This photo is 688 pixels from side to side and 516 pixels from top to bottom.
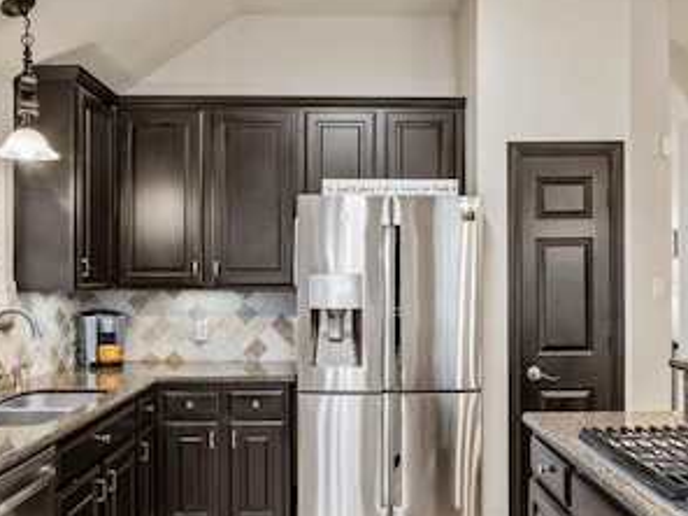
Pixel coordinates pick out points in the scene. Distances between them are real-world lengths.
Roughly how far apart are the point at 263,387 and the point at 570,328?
1669mm

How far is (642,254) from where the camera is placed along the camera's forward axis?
366cm

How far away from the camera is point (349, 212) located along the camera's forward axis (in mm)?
3439

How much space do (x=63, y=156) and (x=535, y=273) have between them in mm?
2529

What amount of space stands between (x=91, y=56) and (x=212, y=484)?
7.80 feet

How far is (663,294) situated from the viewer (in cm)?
368

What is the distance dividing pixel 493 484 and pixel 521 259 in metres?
1.21

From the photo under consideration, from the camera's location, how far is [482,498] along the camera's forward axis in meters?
3.49

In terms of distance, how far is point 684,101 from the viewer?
542 cm

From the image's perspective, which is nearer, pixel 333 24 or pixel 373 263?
pixel 373 263

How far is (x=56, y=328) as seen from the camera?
3.91 m

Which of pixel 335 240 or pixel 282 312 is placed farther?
pixel 282 312

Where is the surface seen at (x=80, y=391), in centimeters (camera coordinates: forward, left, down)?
(322, 123, 63)

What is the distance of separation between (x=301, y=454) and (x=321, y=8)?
106 inches

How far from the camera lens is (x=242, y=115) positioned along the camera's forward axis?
163 inches

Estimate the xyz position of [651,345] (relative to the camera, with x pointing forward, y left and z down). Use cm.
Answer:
(365, -165, 47)

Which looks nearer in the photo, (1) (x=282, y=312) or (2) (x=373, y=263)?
(2) (x=373, y=263)

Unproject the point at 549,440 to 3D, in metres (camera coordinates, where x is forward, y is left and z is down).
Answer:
(2.21, -0.67, 0.60)

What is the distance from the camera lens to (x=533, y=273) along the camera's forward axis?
12.0 ft

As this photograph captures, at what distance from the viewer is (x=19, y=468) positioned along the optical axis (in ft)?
6.83

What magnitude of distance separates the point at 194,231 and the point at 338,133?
1.03 m
